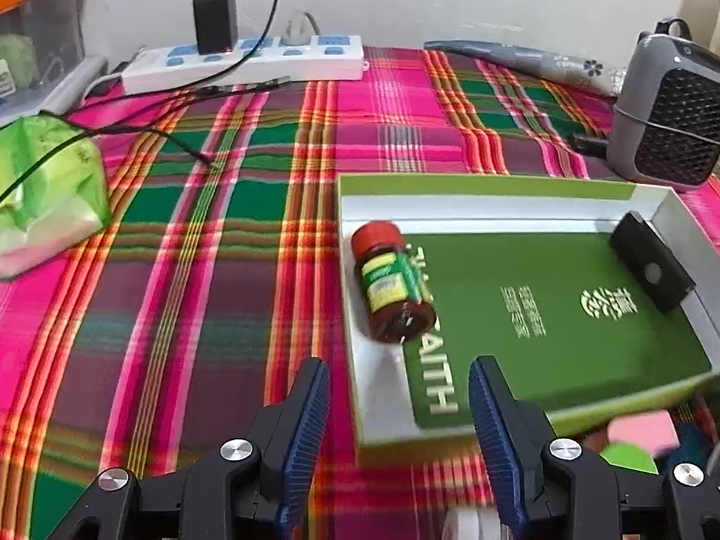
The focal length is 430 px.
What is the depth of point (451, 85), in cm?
41.1
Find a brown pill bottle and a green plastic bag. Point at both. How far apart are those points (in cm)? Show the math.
Brown pill bottle: pixel (395, 292), depth ≈ 17.9 cm
Green plastic bag: pixel (58, 205), depth ≈ 19.0 cm
Gap in the image plane ≈ 20.3 cm
Depth gap = 19.0 - 17.9 = 1.1 cm
Distance = √(gap in the image plane² + depth gap²) = √(20.3² + 1.1²) = 20.3 cm
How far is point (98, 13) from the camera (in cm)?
42.5
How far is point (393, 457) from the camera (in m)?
0.147
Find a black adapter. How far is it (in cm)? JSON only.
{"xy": [215, 6], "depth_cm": 33.0}
